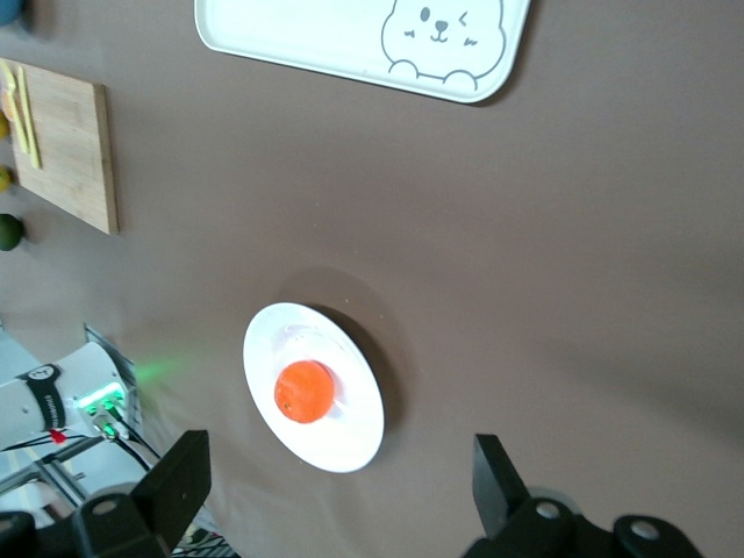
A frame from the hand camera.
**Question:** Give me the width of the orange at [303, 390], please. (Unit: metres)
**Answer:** 0.071 m

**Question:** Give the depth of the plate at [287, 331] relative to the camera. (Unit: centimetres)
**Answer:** Maybe 57.2 cm.

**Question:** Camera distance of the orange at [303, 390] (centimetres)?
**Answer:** The depth is 52.7 cm.

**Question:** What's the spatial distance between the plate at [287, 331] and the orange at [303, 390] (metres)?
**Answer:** Estimated: 0.083 m.

